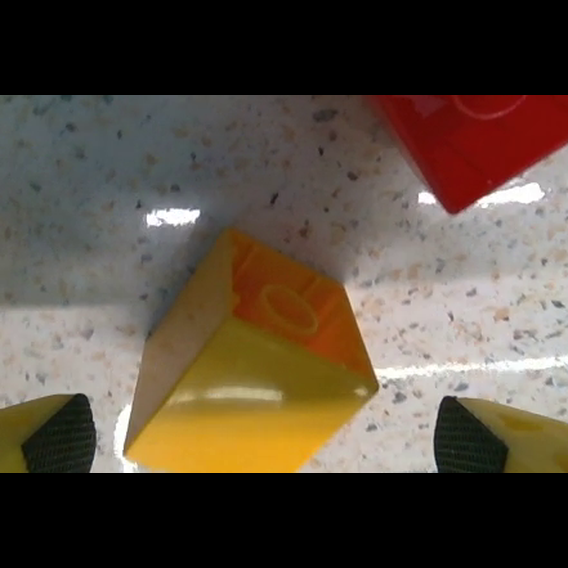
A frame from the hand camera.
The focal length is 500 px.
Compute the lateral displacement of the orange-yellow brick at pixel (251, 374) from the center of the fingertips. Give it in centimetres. 0.2 centimeters left.
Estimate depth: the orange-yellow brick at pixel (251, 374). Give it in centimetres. Roughly 8.5 centimeters.
